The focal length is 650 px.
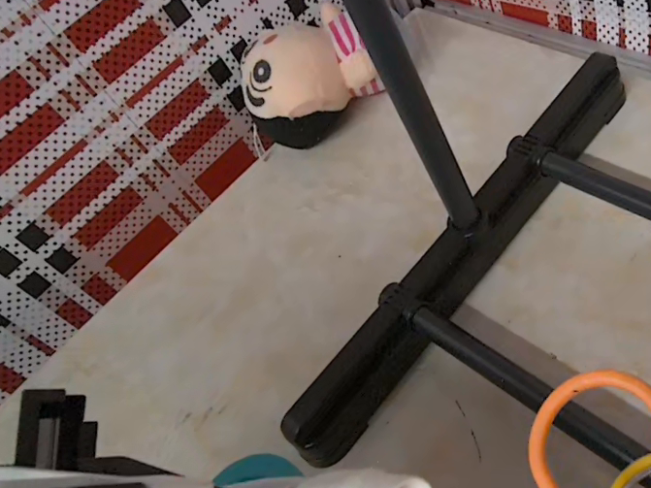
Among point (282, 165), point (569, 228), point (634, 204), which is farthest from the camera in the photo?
point (282, 165)

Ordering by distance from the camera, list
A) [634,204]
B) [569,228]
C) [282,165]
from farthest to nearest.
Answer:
[282,165] > [569,228] > [634,204]

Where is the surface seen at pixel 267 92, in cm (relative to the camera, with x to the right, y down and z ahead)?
(-4.6, -13.1, 64.6)

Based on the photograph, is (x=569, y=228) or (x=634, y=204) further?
(x=569, y=228)

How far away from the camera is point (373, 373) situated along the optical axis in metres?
0.47

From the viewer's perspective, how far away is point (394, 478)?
28.3cm

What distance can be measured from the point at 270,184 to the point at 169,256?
116 mm

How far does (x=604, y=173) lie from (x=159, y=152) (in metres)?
0.45

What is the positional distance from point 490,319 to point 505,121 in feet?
0.68

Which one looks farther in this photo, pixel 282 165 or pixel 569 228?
pixel 282 165

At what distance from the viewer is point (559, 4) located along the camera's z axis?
0.65 m

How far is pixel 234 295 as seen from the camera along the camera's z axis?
2.053 feet

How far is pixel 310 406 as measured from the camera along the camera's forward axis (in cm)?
46.0

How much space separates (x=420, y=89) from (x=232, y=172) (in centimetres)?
40.9

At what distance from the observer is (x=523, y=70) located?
0.63 m

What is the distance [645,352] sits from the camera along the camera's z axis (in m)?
0.40

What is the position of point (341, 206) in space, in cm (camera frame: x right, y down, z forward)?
(2.1, -3.3, 63.0)

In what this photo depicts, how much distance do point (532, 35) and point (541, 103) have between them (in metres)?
0.14

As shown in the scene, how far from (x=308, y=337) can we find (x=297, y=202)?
0.504 ft

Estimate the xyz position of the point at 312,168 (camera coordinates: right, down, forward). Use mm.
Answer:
(-6, -71, 685)

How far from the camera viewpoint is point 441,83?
675 mm

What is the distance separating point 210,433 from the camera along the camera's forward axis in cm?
54.4
